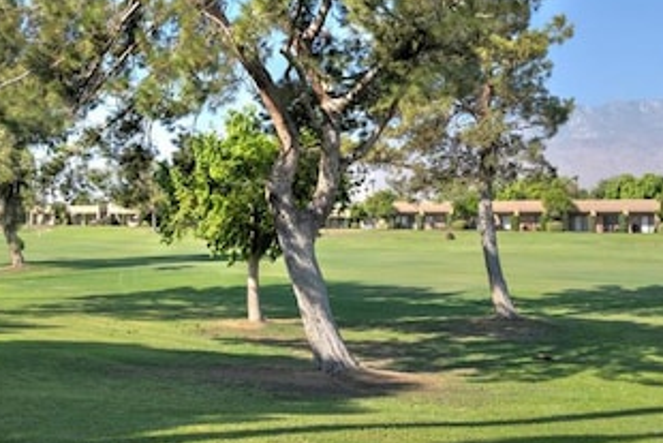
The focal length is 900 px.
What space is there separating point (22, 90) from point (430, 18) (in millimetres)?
5941

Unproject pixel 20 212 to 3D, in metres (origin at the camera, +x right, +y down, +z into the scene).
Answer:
(-15.90, -0.44, 44.45)

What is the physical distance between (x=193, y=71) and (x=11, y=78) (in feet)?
10.0

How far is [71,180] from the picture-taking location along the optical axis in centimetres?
1704

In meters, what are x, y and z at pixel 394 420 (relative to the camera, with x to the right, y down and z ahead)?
(0.66, 2.15, 9.90)

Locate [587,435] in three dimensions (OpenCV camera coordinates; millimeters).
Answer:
(2661, 2260, 9926)

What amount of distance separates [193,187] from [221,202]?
790mm

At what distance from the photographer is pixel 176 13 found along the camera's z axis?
1220 centimetres

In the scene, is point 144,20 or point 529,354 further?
point 529,354

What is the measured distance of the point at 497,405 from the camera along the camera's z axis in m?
12.3

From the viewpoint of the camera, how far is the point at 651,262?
6141cm

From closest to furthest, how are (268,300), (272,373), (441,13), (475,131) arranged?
(441,13), (272,373), (475,131), (268,300)

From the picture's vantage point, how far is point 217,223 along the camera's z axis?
21822mm

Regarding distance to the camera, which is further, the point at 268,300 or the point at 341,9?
the point at 268,300

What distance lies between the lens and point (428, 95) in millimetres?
12124

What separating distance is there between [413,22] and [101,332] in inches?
420

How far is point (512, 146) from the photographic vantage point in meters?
24.4

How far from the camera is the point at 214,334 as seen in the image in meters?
20.7

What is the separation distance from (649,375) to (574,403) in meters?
4.46

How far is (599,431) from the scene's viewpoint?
10.3 m

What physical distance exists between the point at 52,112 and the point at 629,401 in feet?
30.5

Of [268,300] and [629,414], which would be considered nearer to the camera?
[629,414]

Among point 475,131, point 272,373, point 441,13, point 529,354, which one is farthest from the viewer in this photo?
point 475,131
